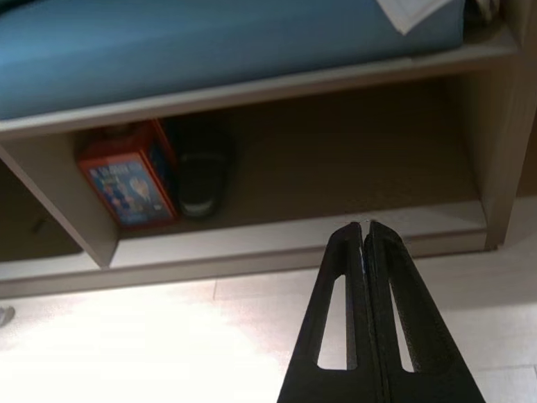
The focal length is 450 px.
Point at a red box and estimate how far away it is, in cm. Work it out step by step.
Pixel: (126, 167)
Edges: (117, 135), (147, 226)
Size in the image = √((147 - 117)² + (226 - 135)²) = 96 px
Real size ≈ 20.0 cm
Depth = focal length · real size / size in the image = 450 · 20.0 / 96 = 93.8 cm
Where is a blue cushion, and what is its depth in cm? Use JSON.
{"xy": [68, 54], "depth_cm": 62.6}
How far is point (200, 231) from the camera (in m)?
0.97
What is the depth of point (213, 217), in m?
0.99
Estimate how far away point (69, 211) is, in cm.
84.9
